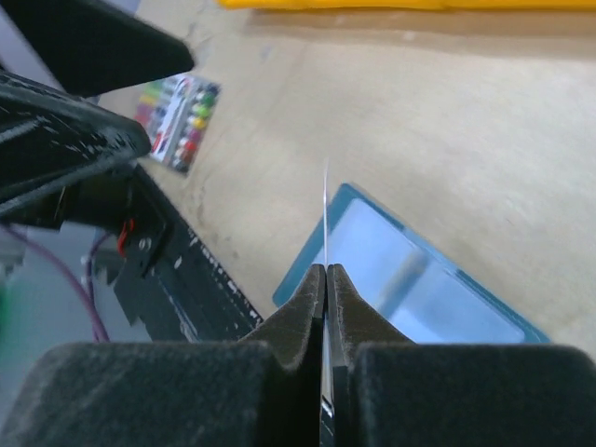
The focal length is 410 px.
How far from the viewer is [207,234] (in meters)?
0.39

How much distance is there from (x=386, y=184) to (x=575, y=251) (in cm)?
11.5

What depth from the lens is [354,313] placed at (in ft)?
0.31

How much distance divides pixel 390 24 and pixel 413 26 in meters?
0.02

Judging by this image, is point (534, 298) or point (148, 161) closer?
point (534, 298)

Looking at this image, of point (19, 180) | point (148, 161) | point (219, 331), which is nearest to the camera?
point (19, 180)

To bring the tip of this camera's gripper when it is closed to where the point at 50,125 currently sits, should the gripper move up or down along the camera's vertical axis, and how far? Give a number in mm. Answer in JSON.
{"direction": "up", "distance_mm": 51}

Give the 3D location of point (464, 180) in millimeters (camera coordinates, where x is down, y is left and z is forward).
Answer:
(-25, -96, 225)

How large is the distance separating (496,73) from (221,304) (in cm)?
26.6

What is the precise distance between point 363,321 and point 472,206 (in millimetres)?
158

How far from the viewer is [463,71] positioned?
0.780 ft

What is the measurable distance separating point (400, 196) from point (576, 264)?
0.10 meters

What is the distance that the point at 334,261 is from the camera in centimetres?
26.8

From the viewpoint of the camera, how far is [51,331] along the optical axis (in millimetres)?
576

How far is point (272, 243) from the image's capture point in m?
0.32

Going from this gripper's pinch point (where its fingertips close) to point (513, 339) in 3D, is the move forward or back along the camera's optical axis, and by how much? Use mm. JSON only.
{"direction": "forward", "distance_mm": 40}

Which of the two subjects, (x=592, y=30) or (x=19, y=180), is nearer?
(x=19, y=180)

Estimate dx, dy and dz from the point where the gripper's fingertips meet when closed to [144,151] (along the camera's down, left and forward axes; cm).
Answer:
(-4.4, 6.6, 0.4)

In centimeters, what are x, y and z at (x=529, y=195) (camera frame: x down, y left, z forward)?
(-1.5, -12.0, 20.0)

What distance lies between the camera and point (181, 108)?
43.1 centimetres

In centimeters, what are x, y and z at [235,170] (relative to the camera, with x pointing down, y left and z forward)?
(-4.7, 5.6, 37.2)

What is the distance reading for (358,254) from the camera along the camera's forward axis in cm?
25.7

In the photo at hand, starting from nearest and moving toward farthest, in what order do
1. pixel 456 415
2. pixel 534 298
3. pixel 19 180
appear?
pixel 456 415 < pixel 19 180 < pixel 534 298

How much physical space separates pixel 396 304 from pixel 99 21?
20.9 cm

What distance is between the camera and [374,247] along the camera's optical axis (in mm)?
250

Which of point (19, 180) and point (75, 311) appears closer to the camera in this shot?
point (19, 180)

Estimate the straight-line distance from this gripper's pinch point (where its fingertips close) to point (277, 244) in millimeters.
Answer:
171
